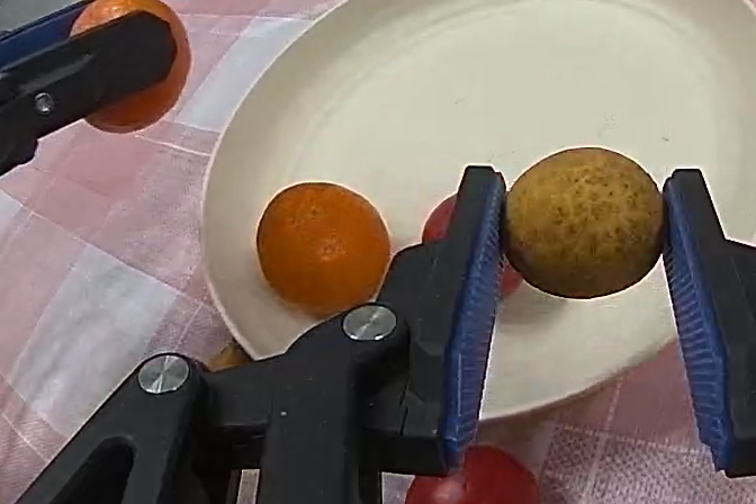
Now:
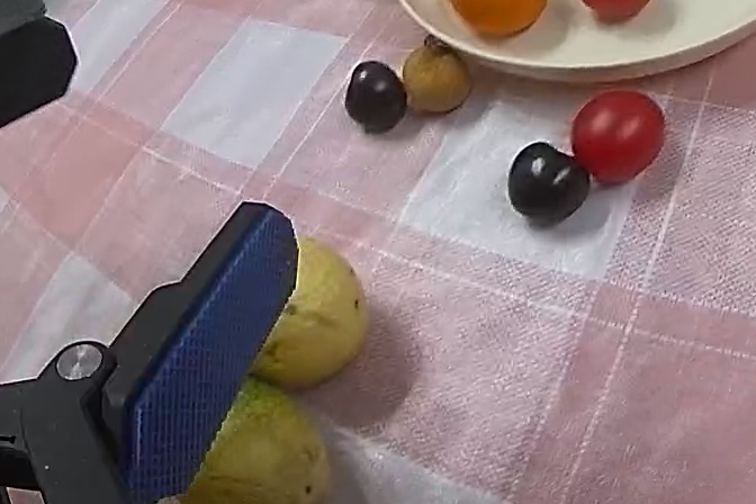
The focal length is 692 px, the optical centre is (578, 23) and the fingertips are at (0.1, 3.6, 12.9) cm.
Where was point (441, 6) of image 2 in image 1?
[258, 286]
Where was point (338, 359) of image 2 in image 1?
out of view
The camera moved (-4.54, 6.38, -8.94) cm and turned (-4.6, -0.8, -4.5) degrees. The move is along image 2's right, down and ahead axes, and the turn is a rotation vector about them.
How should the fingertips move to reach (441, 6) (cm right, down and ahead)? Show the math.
Match in image 1: (258, 286)
Lens distortion: too large to triangulate
Estimated depth ≈ 29.5 cm
Right of the camera = (x - centre x) * depth / focal length = (441 - 578) * 29.5 / 692 = -5.8 cm
Down from the camera = (y - centre y) * depth / focal length = (6 - 23) * 29.5 / 692 = -0.7 cm
Offset = (right, down, depth) - fingertips = (-5.8, -0.7, 29.5) - (0.1, 3.6, 12.9) = (-5.9, -4.3, 16.6) cm
Between the fingers? no
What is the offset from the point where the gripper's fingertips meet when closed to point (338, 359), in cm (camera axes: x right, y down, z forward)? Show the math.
Match in image 1: out of view, so can't triangulate
Estimated depth ≈ 17.6 cm
Right of the camera ≈ -7.0 cm
Down from the camera ≈ 9.8 cm
Offset = (right, down, depth) - fingertips = (-7.0, 9.8, 17.6) - (0.1, 3.6, 12.9) = (-7.1, 6.2, 4.7) cm
Between the fingers? no
